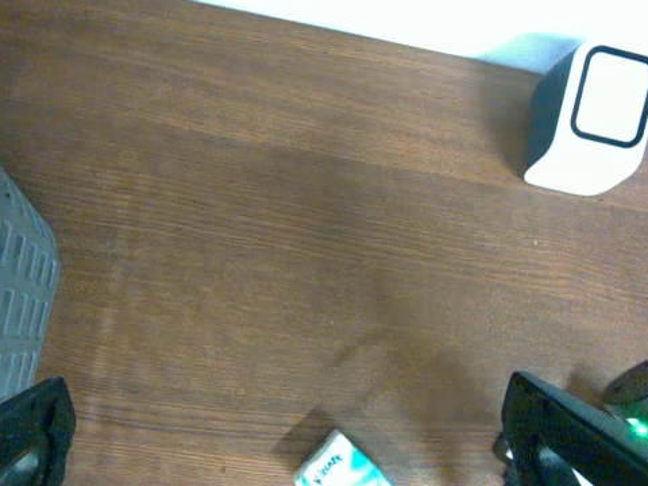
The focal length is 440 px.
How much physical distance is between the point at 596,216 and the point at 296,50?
0.364 meters

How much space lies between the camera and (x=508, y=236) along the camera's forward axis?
45.8 cm

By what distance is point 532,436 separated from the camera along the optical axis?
0.084 m

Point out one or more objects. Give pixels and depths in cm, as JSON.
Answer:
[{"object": "scanner", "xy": [594, 114], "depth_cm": 42.4}, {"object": "box", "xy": [338, 465], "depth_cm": 35.2}]

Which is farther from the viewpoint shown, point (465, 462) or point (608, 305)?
point (608, 305)

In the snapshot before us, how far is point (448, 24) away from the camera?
0.465 m

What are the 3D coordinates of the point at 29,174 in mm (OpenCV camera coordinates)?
(-267, -62, 376)

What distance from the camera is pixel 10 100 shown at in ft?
1.275

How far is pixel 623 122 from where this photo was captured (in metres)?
0.428

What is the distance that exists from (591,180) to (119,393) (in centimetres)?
48.6

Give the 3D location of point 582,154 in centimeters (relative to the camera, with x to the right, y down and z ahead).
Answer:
(24.0, -8.3, 42.5)

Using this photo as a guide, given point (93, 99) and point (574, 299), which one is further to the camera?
point (574, 299)

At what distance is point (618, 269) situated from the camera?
475 millimetres

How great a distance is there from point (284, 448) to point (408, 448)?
10.9 centimetres

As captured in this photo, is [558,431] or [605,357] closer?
[558,431]

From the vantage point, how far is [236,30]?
45.5 cm

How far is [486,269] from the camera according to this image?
0.444 metres

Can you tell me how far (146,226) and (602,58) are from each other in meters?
0.447
